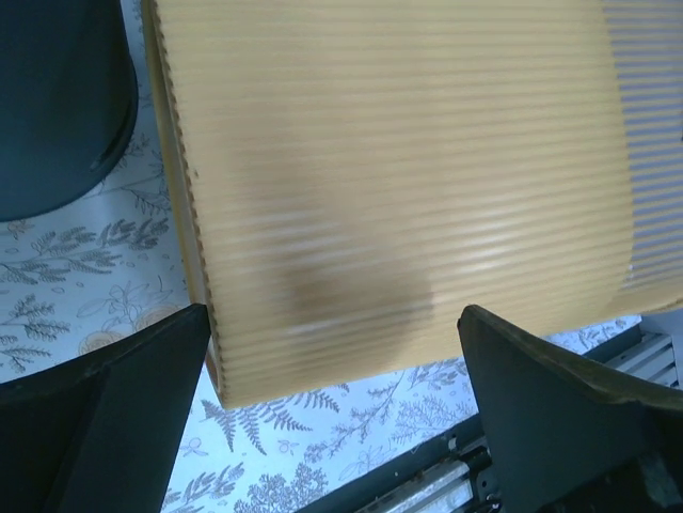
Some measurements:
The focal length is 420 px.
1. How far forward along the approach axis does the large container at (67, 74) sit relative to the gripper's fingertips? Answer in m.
Around 0.087 m to go.
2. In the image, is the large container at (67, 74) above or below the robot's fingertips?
The large container at (67, 74) appears above the robot's fingertips in the image.
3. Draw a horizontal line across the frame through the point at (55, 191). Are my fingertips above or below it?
In the frame, the fingertips are below the point at (55, 191).
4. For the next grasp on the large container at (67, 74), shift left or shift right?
Looks like left.
